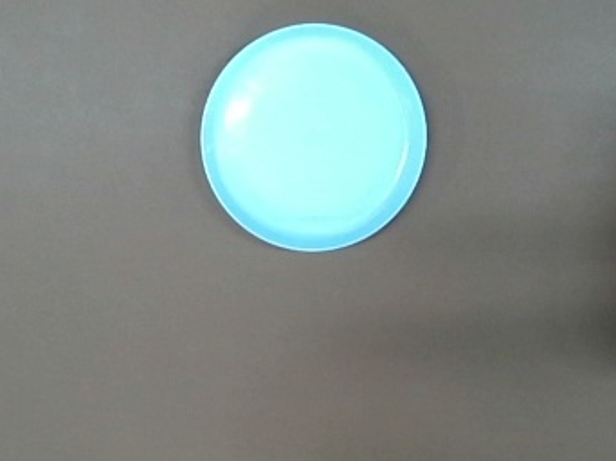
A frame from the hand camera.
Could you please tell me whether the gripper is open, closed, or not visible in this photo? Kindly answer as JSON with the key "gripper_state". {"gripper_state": "not visible"}
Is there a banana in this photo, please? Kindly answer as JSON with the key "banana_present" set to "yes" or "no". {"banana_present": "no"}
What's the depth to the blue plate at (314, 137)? 583 mm
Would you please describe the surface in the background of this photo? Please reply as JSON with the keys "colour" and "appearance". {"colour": "brownish grey", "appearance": "plain and smooth"}
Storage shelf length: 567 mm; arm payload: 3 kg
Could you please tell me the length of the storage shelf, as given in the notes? It is 567 mm.
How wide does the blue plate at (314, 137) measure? 187 mm
